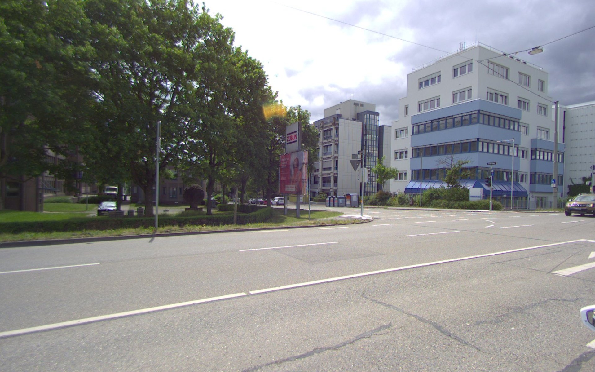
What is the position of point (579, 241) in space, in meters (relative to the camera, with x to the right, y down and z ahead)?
(8.47, 1.54, 9.22)

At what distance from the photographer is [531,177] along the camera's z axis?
48452 millimetres

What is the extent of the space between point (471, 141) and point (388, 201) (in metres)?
17.3

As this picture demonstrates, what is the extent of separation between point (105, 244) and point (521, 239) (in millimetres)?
12283

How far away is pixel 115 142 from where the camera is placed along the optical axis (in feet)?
48.6

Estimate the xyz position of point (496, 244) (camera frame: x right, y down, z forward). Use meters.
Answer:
(5.50, 1.52, 8.55)

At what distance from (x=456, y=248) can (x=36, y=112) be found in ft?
58.7

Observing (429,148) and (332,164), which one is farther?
(332,164)

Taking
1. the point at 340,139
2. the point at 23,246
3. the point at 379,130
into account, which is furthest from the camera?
the point at 379,130

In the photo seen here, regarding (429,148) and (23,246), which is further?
(429,148)

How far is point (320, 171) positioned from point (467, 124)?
1393 inches

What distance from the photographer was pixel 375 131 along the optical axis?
2863 inches

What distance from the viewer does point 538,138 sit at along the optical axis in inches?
1918

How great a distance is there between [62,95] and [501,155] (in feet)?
164

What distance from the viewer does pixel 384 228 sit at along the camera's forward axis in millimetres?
12096

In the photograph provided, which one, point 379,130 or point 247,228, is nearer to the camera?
point 247,228

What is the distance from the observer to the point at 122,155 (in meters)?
15.2

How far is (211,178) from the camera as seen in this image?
1004 inches

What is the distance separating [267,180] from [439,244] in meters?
23.6

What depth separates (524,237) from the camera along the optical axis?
9915 mm

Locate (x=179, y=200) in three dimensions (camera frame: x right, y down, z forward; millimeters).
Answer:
(-19213, 1856, 48715)

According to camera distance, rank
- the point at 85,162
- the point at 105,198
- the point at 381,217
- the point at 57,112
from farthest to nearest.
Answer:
the point at 105,198
the point at 381,217
the point at 85,162
the point at 57,112

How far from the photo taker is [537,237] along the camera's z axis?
988 centimetres
